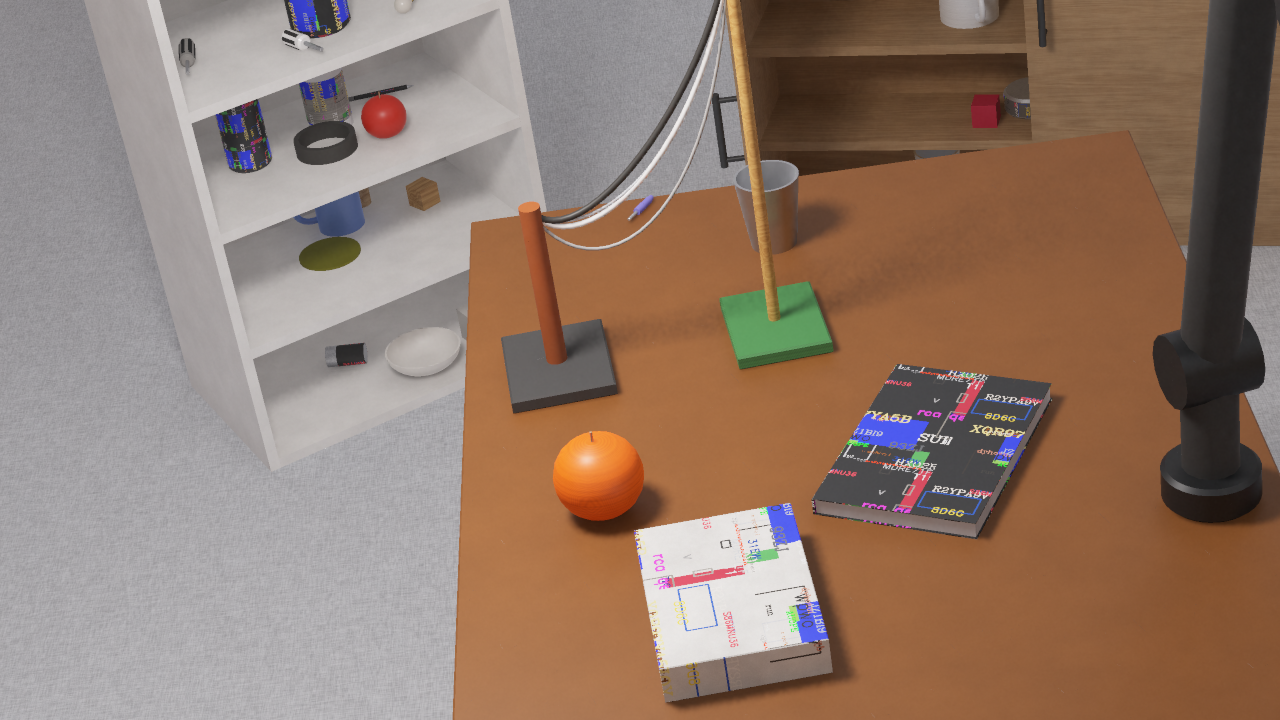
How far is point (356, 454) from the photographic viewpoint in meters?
3.802

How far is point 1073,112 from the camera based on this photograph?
3.890m

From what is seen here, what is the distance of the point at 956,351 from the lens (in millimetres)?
2451

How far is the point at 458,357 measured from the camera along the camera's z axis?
156.04 inches

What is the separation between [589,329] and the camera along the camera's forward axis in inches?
100.37

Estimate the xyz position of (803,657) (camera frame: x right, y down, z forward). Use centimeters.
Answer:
(13.2, 24.1, 206.3)

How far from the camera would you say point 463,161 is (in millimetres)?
4044

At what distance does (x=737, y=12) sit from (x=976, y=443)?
45.0cm

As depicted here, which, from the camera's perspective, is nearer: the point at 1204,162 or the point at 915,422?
the point at 1204,162

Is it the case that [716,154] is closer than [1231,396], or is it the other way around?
[1231,396]

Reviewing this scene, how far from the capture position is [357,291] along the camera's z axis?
379.0 centimetres

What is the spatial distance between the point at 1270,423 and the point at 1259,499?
4.637ft

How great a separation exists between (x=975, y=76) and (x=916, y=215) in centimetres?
146.9

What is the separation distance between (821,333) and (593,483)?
0.346 meters

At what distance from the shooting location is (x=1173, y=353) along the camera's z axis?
210.5 cm

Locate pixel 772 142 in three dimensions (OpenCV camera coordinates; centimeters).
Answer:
(21.1, -34.7, 406.3)

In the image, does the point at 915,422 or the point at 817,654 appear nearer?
the point at 817,654
